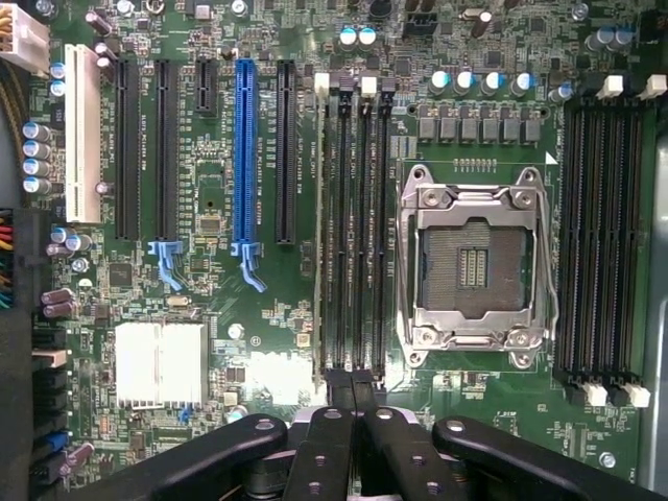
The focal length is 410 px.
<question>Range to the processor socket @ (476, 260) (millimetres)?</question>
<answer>209 mm.</answer>
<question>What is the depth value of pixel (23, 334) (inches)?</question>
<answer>7.4 in.</answer>
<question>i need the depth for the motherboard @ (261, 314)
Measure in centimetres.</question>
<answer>21.4 cm.</answer>
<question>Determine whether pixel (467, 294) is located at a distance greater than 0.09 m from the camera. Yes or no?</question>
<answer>Yes.</answer>
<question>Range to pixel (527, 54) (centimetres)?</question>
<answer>20.6 cm.</answer>
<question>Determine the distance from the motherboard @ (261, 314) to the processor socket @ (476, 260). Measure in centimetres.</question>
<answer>11.4 cm.</answer>
